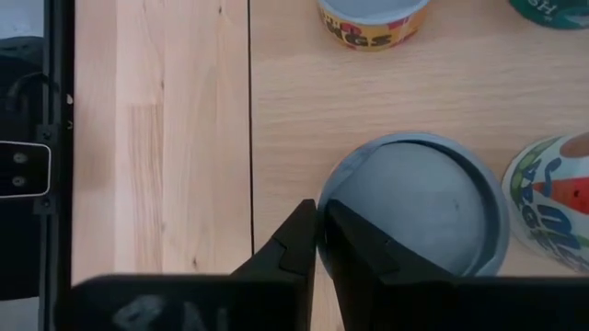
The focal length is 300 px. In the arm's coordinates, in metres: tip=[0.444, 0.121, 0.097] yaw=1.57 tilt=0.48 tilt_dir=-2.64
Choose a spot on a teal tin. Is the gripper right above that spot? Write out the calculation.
Teal tin: pixel (559, 14)
Spot straight below the gripper: (345, 201)
Gap right in the image: about 0.104 m
Gap up in the image: about 0.092 m
Image right, in the arm's axes = (cos(yaw), sin(yaw)) = (cos(1.57), sin(1.57)) = (0.001, 1.000)
Image up, in the arm's axes = (-sin(yaw), cos(yaw)) = (-1.000, 0.001)
Move = gap right * image right + gap up * image up = 0.104 * (0.001, 1.000) + 0.092 * (-1.000, 0.001) = (-0.092, 0.104) m
New position = tip + move = (0.444, 0.121) + (-0.092, 0.104) = (0.352, 0.225) m
Distance to move = sqrt((-0.092)^2 + 0.104^2) = 0.139 m
Lined up (within 0.02 m)? 0.139 >= 0.02, so no
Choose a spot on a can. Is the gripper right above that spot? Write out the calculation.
Can: pixel (371, 24)
Spot straight below the gripper: (345, 201)
Gap right in the image: about 0.019 m
Gap up in the image: about 0.085 m
Image right, in the arm's axes = (cos(yaw), sin(yaw)) = (cos(1.57), sin(1.57)) = (0.001, 1.000)
Image up, in the arm's axes = (-sin(yaw), cos(yaw)) = (-1.000, 0.001)
Move = gap right * image right + gap up * image up = 0.019 * (0.001, 1.000) + 0.085 * (-1.000, 0.001) = (-0.085, 0.019) m
New position = tip + move = (0.444, 0.121) + (-0.085, 0.019) = (0.359, 0.140) m
Distance to move = sqrt((-0.085)^2 + 0.019^2) = 0.087 m
Lined up (within 0.02 m)? 0.087 >= 0.02, so no
